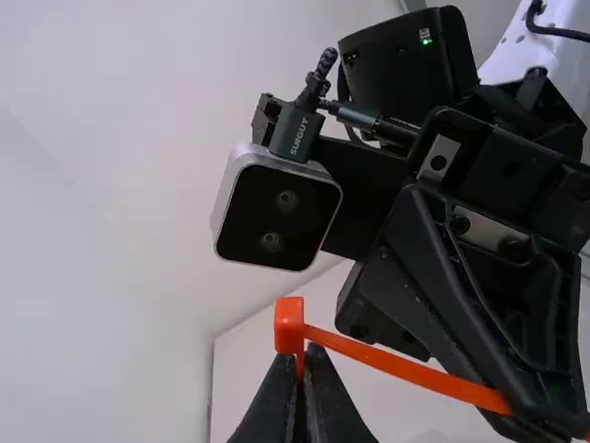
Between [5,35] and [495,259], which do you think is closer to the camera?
[495,259]

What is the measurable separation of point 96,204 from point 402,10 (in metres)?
0.762

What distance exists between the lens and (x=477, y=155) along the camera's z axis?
14.1 centimetres

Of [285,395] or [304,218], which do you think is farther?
[304,218]

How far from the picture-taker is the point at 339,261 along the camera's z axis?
991mm

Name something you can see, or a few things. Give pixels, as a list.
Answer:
- strap [413,371]

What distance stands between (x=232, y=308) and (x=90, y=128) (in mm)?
518

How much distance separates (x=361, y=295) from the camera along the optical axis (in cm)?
15.9

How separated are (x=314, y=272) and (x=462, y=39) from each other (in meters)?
0.819

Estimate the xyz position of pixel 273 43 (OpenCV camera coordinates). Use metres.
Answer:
(-0.042, -0.357, 0.792)

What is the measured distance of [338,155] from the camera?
0.495 ft

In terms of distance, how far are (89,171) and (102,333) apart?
350mm

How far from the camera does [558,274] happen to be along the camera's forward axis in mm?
123

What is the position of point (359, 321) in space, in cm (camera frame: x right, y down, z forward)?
(2.7, 4.2, 16.3)

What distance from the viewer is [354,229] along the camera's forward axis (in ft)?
0.526

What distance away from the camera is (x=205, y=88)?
0.798 meters

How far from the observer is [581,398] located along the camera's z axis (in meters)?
0.084
